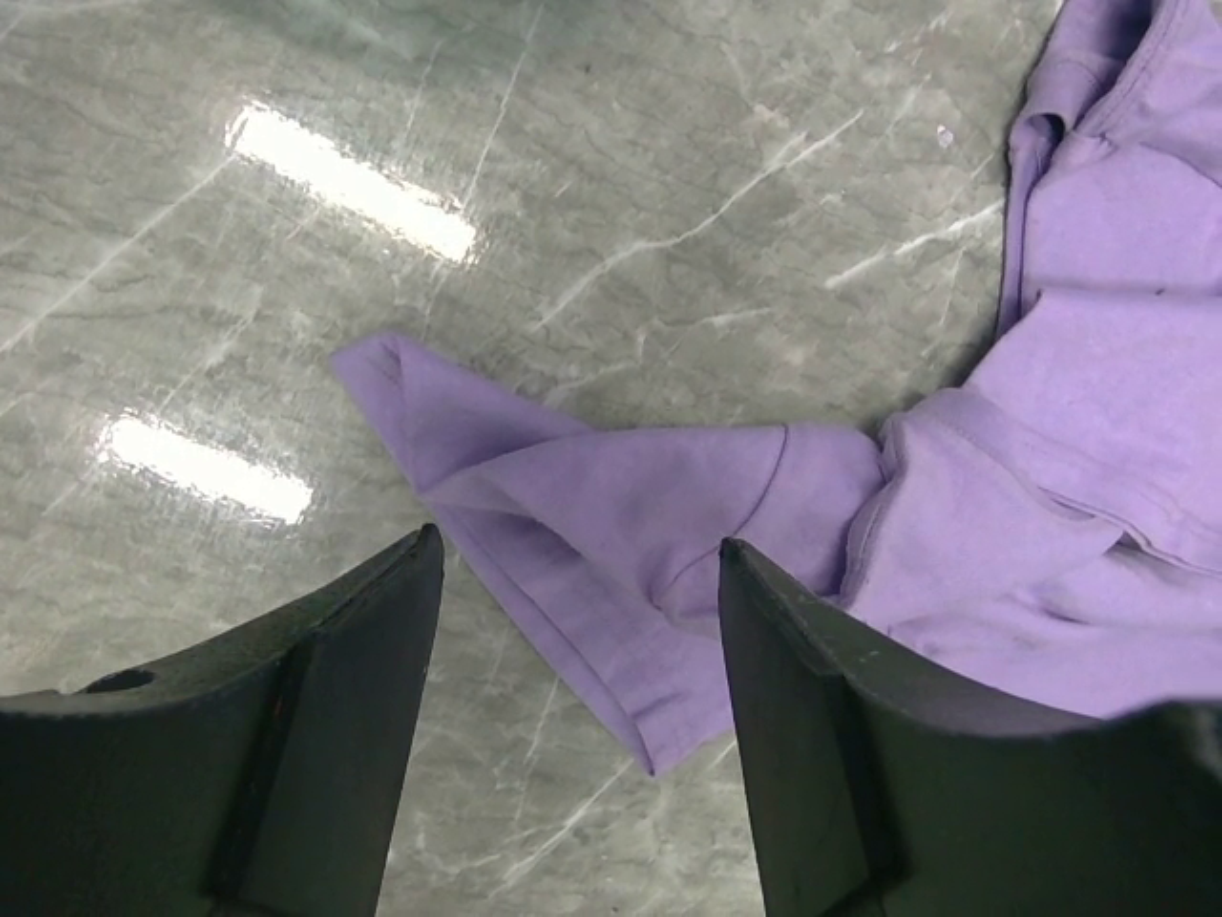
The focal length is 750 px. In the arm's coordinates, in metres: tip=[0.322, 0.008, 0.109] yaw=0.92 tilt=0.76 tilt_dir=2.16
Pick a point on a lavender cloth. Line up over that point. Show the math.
Lavender cloth: pixel (1028, 530)
Spot straight below the gripper: (523, 489)
Error right in the image ≈ 0.164 m
Error up in the image ≈ -0.019 m
Image right, in the arm's axes = (cos(yaw), sin(yaw)) = (cos(0.92), sin(0.92)) = (0.606, 0.796)
Image up, in the arm's axes = (-sin(yaw), cos(yaw)) = (-0.796, 0.606)
Move = error right · image right + error up · image up = 0.164 · (0.606, 0.796) + (-0.019) · (-0.796, 0.606) = (0.115, 0.119) m
New position = tip + move = (0.322, 0.008) + (0.115, 0.119) = (0.437, 0.127) m
Length of the move = √(0.115² + 0.119²) = 0.165 m
Lined up before the move (within 0.02 m)? 0.165 ≥ 0.02, so no
